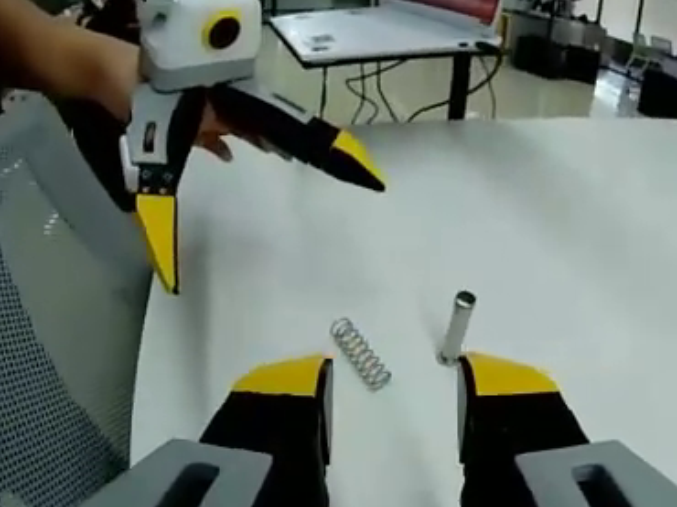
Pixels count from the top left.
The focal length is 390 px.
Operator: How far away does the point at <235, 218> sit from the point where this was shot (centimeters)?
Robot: Approximately 37.2 centimeters.
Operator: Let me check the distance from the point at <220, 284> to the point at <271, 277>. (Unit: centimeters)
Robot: Approximately 4.2 centimeters.
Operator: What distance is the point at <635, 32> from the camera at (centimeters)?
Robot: Approximately 366.6 centimeters.
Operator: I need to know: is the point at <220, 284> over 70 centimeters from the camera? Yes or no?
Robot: No.
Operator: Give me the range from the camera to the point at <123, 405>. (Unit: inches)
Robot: Approximately 8.8 inches.
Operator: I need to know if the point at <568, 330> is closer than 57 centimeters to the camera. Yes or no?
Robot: Yes.
